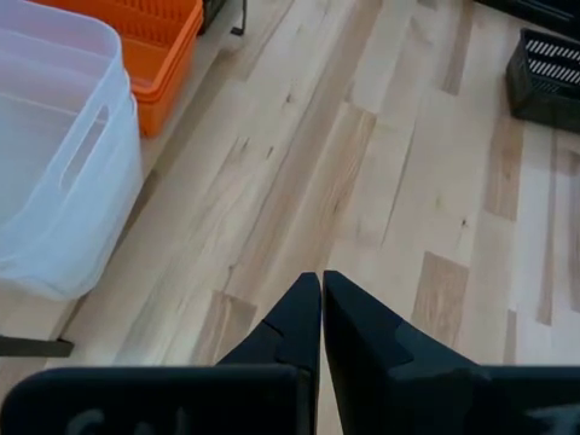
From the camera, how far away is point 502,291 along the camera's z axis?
1.257ft

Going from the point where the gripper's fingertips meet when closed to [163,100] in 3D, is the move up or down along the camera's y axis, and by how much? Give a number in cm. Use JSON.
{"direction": "up", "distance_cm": 11.9}

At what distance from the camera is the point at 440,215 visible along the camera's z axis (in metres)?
0.41

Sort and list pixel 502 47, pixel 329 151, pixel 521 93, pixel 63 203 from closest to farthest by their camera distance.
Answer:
pixel 63 203, pixel 329 151, pixel 521 93, pixel 502 47

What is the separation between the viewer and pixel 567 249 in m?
0.42

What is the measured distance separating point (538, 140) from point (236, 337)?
17.18 inches

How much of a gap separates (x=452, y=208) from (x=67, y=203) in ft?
1.18

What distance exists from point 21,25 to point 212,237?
20.5 centimetres

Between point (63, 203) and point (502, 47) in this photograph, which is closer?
point (63, 203)

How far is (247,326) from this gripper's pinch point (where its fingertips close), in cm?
23.2

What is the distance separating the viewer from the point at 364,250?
37.7 centimetres

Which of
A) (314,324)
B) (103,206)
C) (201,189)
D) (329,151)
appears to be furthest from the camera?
(329,151)

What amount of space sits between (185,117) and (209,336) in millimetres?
229

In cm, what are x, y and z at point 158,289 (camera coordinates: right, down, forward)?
(-11.1, 6.1, 32.7)

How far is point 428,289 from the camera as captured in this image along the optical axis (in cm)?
37.1

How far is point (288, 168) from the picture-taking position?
406 millimetres

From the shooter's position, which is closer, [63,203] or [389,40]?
[63,203]

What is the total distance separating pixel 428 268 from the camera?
38.0 cm

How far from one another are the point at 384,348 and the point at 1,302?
339 mm

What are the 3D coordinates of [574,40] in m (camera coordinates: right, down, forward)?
(0.438, -0.272, 0.608)

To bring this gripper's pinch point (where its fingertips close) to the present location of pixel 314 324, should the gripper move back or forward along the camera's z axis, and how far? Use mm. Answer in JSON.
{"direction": "back", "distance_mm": 36}

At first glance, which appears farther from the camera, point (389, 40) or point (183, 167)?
point (389, 40)

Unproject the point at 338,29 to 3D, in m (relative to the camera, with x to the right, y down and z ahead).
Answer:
(0.064, -0.249, 0.520)

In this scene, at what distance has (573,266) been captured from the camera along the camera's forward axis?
16.21 inches

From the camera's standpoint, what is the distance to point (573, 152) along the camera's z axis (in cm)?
49.0

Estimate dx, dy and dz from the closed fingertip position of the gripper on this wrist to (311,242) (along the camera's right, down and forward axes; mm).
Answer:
(12, 3, 262)

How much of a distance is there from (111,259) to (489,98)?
48.6cm
